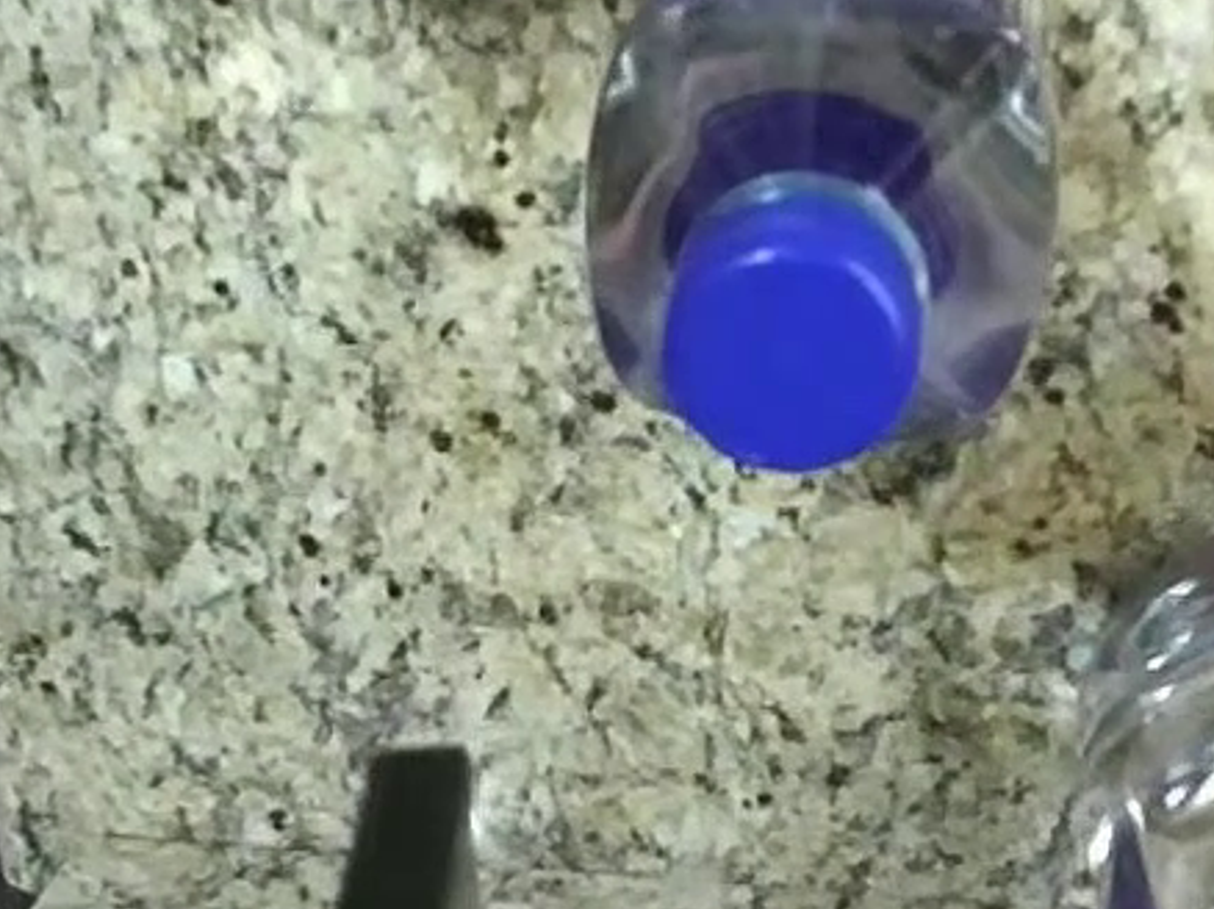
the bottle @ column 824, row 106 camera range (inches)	9.6
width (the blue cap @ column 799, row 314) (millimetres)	28
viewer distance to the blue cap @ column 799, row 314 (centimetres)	22.6
